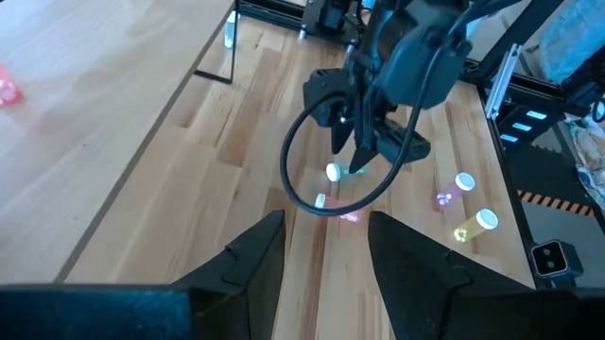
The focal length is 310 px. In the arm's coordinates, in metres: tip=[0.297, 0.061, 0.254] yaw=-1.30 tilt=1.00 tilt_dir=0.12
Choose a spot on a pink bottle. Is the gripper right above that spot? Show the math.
Pink bottle: at (463, 184)
Spot straight below the gripper: (259, 337)
Offset right in the image ≈ 0.267 m
Offset up in the image ≈ 0.192 m
Image right, in the arm's axes = (cos(yaw), sin(yaw)) = (cos(-1.30), sin(-1.30)) = (0.267, -0.964)
Image up, in the arm's axes = (-sin(yaw), cos(yaw)) = (0.964, 0.267)
Move = offset right * image right + offset up * image up = 0.267 * (0.267, -0.964) + 0.192 * (0.964, 0.267) = (0.256, -0.206) m
Target = tip + move = (0.297, 0.061) + (0.256, -0.206) = (0.553, -0.145) m
Distance to move = sqrt(0.256^2 + (-0.206)^2) = 0.329 m
Lined up (within 0.02 m)? 0.329 >= 0.02, so no
